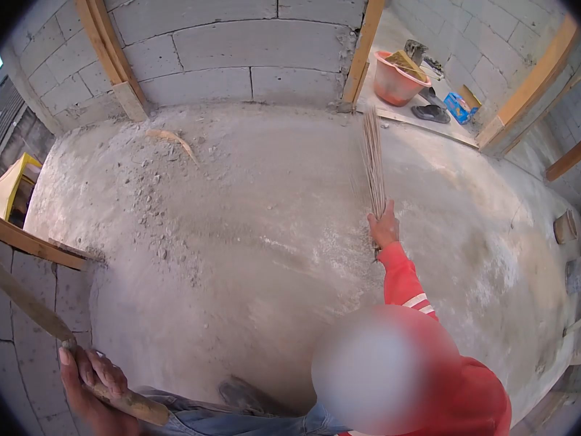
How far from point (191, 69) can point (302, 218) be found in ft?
2.35

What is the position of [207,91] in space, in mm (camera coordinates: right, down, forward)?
(-349, -529, 780)

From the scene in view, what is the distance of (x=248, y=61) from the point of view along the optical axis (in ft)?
2.13

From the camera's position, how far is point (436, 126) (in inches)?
34.15

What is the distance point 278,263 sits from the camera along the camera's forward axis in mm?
636

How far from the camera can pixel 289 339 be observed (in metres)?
0.56

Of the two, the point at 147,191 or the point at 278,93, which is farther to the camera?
the point at 278,93

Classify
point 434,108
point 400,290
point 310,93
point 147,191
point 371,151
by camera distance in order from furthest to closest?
point 434,108, point 310,93, point 147,191, point 371,151, point 400,290

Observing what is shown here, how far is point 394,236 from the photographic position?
49.6 cm

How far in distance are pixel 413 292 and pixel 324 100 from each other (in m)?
0.77

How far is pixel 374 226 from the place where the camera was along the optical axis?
523mm

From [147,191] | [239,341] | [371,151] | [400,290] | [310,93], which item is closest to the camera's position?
[400,290]

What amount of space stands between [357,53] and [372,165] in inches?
16.24

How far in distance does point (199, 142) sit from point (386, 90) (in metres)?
0.83

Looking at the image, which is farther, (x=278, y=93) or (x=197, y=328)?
(x=278, y=93)

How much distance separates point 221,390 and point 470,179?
127.9 cm

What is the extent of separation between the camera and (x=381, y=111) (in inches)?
33.86

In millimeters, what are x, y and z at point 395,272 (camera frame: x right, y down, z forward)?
(228, 117, 436)

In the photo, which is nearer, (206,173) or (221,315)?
(221,315)

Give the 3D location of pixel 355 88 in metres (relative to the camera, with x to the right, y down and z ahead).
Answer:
(0.246, -0.498, 0.723)

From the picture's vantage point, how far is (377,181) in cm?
59.6

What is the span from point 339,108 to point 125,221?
962mm

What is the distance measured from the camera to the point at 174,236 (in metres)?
0.64
